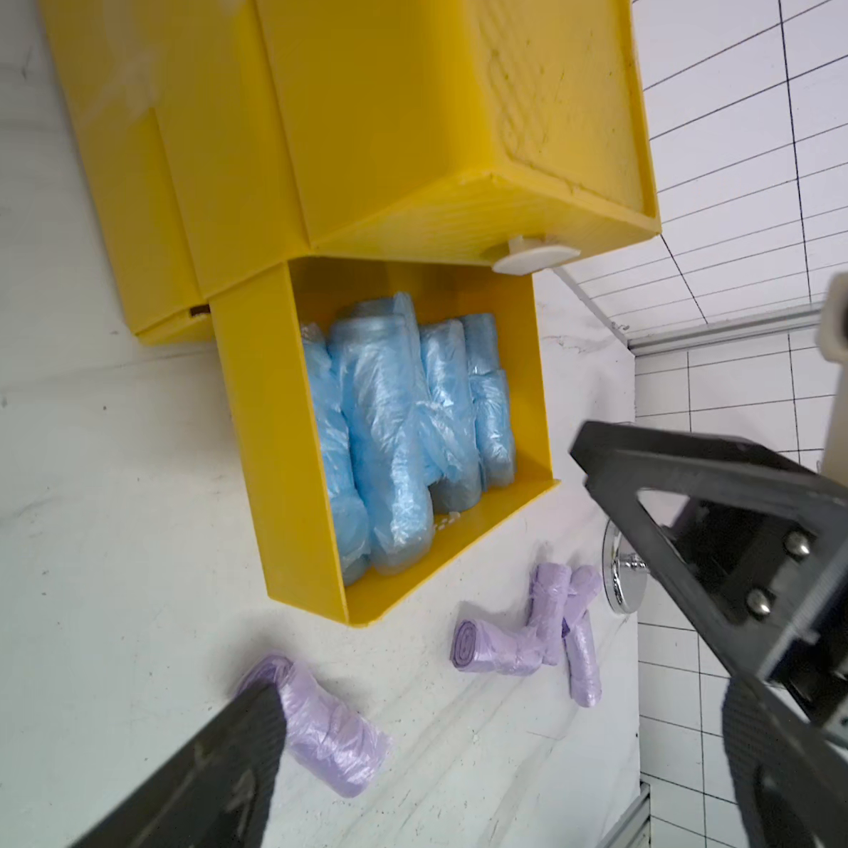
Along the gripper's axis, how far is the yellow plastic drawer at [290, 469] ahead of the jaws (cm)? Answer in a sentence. The axial distance from the jaws to the yellow plastic drawer at [290, 469] is 9.9 cm.
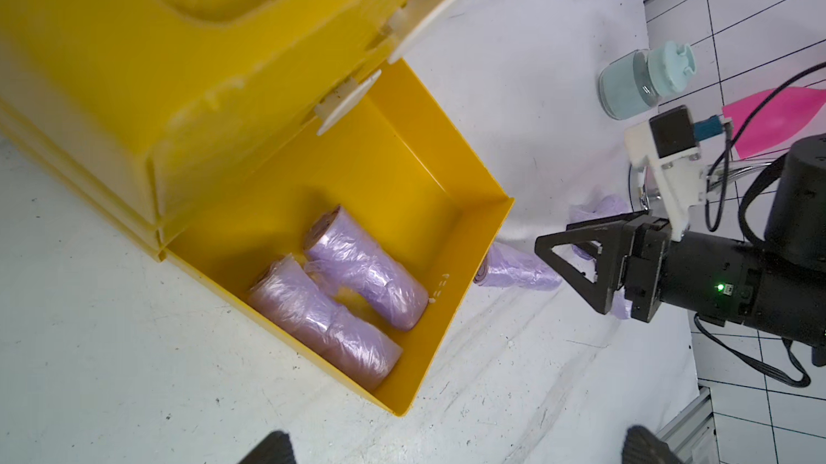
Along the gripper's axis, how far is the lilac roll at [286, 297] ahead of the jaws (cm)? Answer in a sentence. The axial distance from the jaws to the lilac roll at [286, 297] is 12.0 cm.
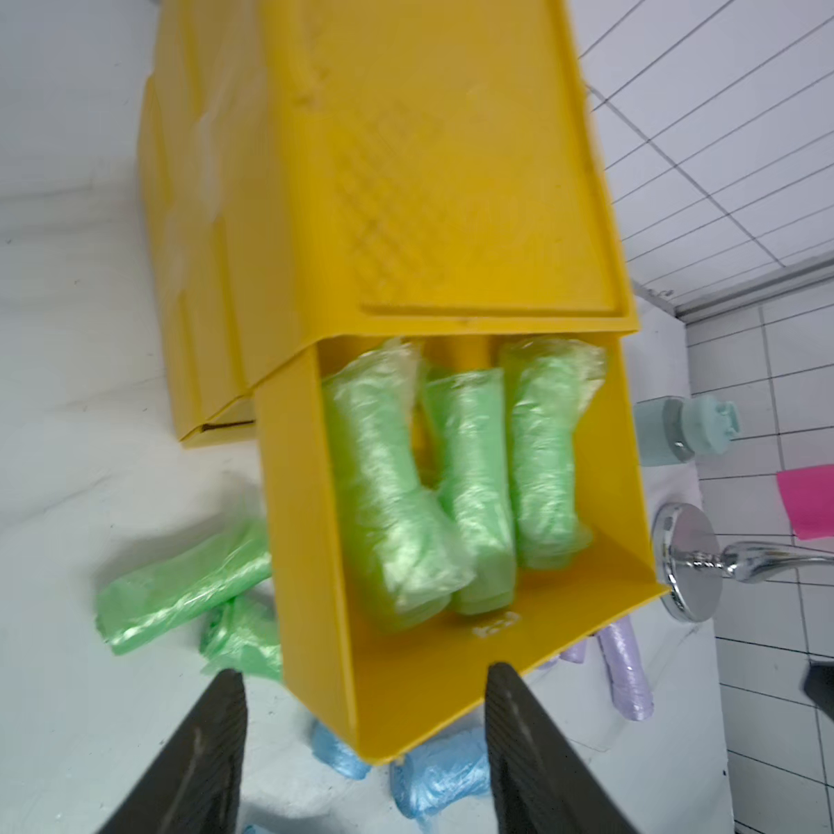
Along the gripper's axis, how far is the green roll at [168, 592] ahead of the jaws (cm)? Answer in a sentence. The axial distance from the jaws to the green roll at [168, 592] is 14.2 cm.
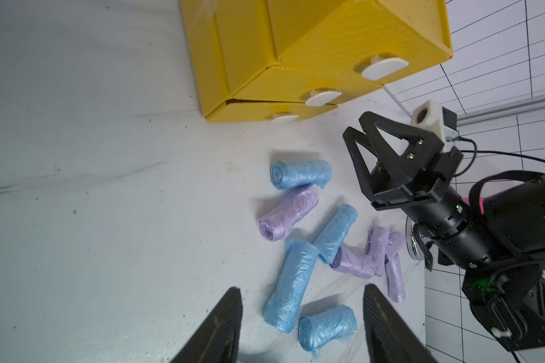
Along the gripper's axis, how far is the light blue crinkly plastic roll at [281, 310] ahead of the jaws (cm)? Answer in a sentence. The axial distance from the jaws to the light blue crinkly plastic roll at [281, 310] is 11.3 cm.
